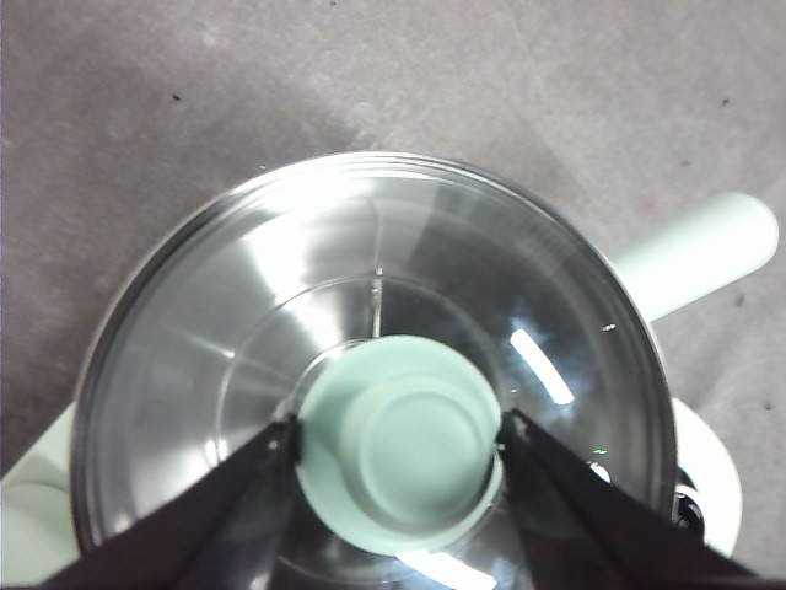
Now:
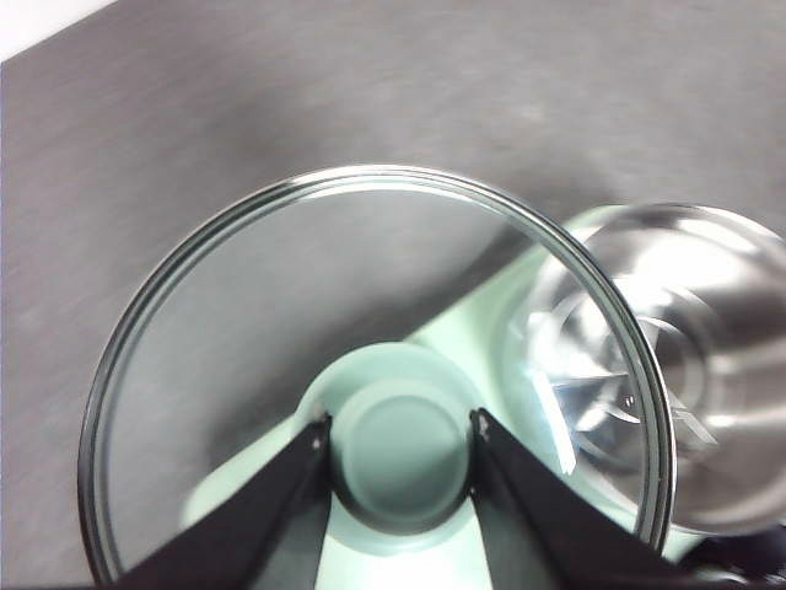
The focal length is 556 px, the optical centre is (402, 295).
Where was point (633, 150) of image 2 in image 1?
[354, 65]
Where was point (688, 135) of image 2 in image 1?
[425, 29]
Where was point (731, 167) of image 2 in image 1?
[488, 62]
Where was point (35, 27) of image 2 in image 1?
out of view
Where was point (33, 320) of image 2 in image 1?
out of view
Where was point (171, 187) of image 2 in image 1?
out of view
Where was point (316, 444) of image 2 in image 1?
on the gripper
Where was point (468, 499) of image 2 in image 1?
on the gripper
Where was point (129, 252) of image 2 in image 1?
out of view
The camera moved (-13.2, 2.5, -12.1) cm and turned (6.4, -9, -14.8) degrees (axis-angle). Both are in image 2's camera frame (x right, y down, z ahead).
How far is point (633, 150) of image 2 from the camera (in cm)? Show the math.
Same point in image 1: (354, 65)
Lens distortion: small
With the camera's turn undone = (354, 65) rotated by (-6.4, 9, 14.8) degrees = (491, 140)
Disparity in x = 491 − 633 = -142 px
Pixels from centre = 491 − 402 = 89 px
Depth = (focal length × move right − pixels from centre × move ahead) ÷ disparity = (556 × (-13.2) − 89 × (-12.1)) ÷ (-142) = (-7339.2 − (-1076.9)) ÷ (-142) = -6262.3 ÷ (-142) = 44.1 cm
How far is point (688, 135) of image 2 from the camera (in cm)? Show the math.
Same point in image 1: (425, 29)
Lens distortion: small
With the camera's turn undone = (425, 29) rotated by (-6.4, 9, 14.8) degrees = (569, 120)
Disparity in x = 569 − 688 = -119 px
Pixels from centre = 569 − 402 = 167 px
Depth = (focal length × move right − pixels from centre × move ahead) ÷ disparity = (556 × (-13.2) − 167 × (-12.1)) ÷ (-119) = (-7339.2 − (-2020.7)) ÷ (-119) = -5318.5 ÷ (-119) = 44.7 cm
